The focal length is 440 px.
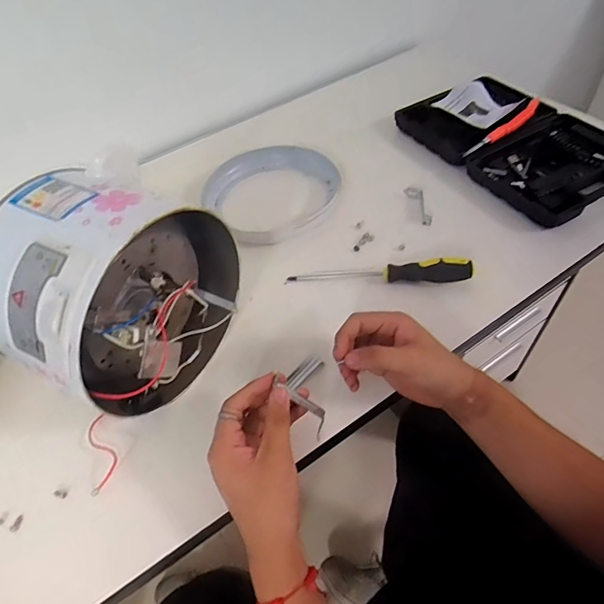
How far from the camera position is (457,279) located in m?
0.52

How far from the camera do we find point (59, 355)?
0.33 m

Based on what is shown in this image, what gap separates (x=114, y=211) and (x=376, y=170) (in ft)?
1.48

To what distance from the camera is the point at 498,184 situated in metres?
0.60

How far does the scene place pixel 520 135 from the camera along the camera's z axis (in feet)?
2.17

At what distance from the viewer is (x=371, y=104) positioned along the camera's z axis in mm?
733

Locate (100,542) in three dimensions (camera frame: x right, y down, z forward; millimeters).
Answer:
(-191, 229, 415)

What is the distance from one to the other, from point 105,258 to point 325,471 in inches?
34.86

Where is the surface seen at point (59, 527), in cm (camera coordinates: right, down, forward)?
(-23.0, 21.4, 41.5)

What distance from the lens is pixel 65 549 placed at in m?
0.41

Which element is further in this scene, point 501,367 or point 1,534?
point 501,367

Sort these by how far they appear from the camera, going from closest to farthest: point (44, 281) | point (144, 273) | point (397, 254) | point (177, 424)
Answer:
point (44, 281)
point (144, 273)
point (177, 424)
point (397, 254)

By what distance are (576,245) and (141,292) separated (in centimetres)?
57.4

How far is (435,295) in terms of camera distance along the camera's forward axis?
0.53 meters

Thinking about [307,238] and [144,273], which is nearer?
[144,273]

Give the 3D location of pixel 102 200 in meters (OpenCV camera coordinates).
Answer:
(-0.168, -0.086, 0.369)

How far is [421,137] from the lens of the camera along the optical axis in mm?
687

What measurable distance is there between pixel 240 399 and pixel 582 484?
0.32 metres

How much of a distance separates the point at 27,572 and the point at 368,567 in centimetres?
69.6

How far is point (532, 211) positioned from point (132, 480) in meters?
0.58

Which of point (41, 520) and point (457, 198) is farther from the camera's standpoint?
point (457, 198)

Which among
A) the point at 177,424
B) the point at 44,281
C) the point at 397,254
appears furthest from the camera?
the point at 397,254

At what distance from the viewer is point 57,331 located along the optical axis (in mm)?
326
